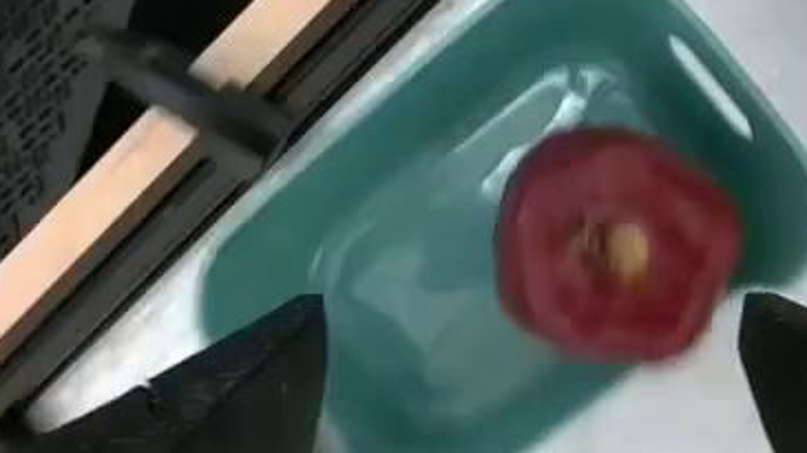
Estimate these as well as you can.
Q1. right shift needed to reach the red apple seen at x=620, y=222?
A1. Yes.

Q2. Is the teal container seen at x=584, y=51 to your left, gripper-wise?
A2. No.

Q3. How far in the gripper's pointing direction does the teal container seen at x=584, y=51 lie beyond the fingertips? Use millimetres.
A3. 122

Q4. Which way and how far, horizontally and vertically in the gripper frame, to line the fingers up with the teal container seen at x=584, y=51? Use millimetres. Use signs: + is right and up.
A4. (24, 25)

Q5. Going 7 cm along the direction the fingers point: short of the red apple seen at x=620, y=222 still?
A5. No.

